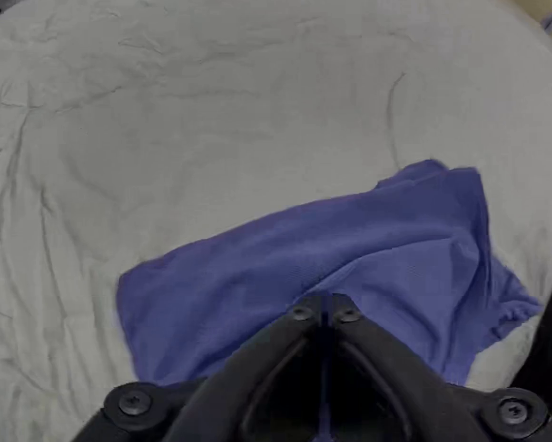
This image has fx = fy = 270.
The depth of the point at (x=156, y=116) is 23.1 cm.
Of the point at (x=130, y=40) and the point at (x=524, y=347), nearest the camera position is the point at (x=524, y=347).
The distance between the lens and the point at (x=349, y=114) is 23.7 cm.
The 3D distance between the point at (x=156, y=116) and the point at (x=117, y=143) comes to 4.5 cm.
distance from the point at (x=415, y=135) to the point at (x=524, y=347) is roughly 24.2 cm
